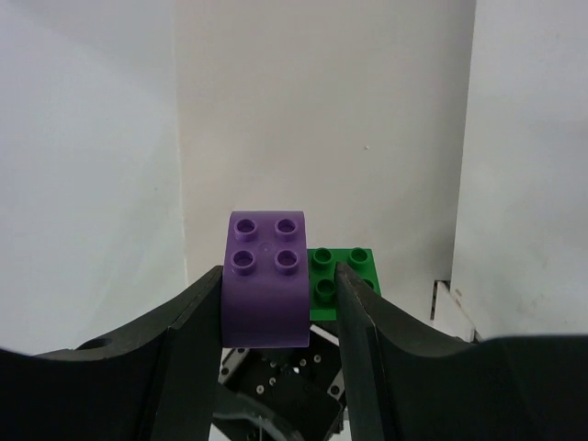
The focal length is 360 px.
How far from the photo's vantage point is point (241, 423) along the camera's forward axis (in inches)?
9.61

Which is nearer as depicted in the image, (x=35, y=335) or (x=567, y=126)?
(x=567, y=126)

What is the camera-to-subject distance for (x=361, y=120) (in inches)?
27.72

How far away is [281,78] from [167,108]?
254 millimetres

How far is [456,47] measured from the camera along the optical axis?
0.664 metres

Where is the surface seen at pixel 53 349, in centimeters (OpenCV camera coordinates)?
(-62.4, 32.6, 92.4)

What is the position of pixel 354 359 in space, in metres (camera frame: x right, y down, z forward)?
(0.016, 0.037, 0.097)

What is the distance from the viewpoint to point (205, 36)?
27.02 inches

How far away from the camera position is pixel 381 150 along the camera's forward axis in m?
0.715

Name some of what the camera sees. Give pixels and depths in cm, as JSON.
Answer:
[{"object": "green brick", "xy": [323, 293], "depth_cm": 14.8}, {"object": "purple brick", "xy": [266, 294], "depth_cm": 12.9}]

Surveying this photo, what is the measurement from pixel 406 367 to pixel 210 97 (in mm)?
734

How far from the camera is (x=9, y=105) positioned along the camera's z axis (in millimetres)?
779

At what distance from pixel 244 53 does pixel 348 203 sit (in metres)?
0.354

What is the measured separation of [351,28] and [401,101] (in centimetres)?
16.4

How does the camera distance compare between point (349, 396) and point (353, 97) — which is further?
point (353, 97)

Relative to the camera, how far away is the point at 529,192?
0.420 metres

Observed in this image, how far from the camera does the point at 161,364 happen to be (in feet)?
0.232

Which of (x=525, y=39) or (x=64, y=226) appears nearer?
(x=525, y=39)
